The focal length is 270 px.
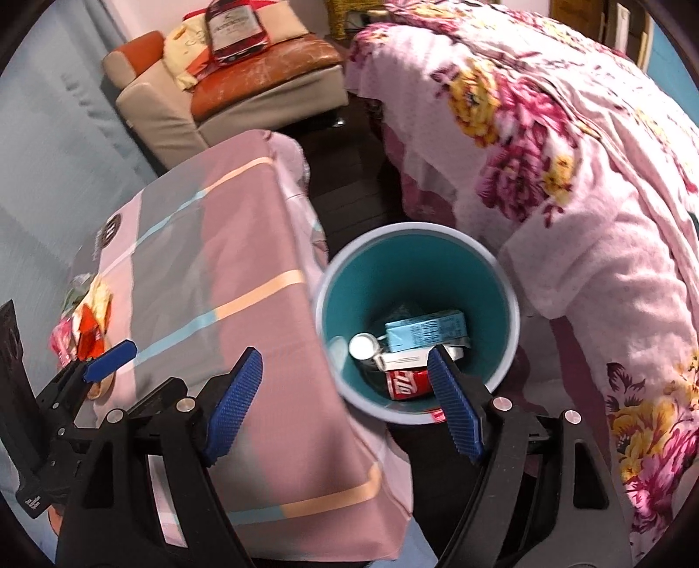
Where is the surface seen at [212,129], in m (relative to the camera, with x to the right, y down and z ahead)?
(-0.546, -0.627, 0.879)

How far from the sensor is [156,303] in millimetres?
285

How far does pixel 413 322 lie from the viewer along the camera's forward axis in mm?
396

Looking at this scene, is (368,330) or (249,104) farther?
(249,104)

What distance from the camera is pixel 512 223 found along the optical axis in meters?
0.284

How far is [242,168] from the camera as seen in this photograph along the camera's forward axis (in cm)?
35.4

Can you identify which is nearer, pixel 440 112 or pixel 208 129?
pixel 440 112

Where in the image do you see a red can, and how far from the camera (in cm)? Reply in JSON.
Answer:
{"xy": [404, 386], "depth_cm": 36.9}

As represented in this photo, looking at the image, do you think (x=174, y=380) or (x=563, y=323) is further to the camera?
(x=563, y=323)

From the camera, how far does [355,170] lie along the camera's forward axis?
3.429 feet

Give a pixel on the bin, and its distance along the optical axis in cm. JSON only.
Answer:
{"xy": [509, 345], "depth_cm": 24.1}

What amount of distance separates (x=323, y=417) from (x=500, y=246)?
1.028 feet

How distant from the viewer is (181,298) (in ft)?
0.912

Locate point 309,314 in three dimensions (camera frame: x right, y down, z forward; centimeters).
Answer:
(-3.4, 3.0, 24.8)

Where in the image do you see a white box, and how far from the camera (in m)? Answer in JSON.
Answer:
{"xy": [406, 361], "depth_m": 0.377}

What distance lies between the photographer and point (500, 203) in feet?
0.944

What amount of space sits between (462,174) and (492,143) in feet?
0.274

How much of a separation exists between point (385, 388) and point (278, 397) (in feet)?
0.747

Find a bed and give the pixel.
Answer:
(568, 157)

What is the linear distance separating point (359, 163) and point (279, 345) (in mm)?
1002

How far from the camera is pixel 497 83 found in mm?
241

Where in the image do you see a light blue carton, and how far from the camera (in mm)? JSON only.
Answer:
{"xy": [424, 331], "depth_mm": 385}
